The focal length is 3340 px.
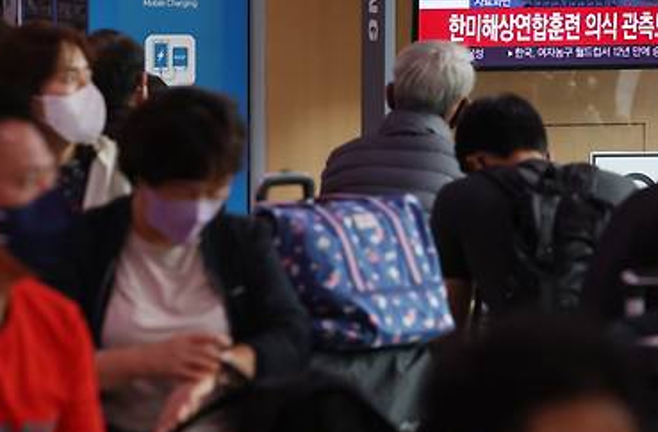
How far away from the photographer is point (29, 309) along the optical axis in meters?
5.05

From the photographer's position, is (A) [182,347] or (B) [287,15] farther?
(B) [287,15]

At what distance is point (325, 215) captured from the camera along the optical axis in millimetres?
7006

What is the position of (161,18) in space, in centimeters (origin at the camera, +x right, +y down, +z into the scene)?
(-70, -83, 1404)

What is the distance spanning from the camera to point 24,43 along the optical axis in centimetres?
759

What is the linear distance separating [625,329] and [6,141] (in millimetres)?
1118

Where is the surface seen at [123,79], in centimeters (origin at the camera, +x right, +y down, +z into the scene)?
(-54, -36, 875)

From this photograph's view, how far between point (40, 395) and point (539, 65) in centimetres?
869

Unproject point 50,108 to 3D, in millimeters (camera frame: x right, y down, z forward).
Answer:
(-628, -244, 7554)

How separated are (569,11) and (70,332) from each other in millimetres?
8532

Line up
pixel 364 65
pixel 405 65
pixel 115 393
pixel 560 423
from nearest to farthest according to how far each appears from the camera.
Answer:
pixel 560 423 < pixel 115 393 < pixel 405 65 < pixel 364 65

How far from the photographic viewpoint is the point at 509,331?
3415 millimetres

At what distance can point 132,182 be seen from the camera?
20.6 feet

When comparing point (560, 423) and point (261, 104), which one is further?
point (261, 104)

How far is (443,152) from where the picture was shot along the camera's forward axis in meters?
9.32

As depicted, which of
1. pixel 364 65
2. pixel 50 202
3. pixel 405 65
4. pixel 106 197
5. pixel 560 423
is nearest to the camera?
pixel 560 423

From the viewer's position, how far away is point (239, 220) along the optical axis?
20.9 ft

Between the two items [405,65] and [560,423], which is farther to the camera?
[405,65]

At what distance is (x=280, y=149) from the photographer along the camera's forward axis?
1410cm

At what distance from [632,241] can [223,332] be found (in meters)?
0.79

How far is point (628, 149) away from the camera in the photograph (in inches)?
561

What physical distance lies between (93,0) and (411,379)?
23.4 ft

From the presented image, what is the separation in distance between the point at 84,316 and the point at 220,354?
0.28 meters
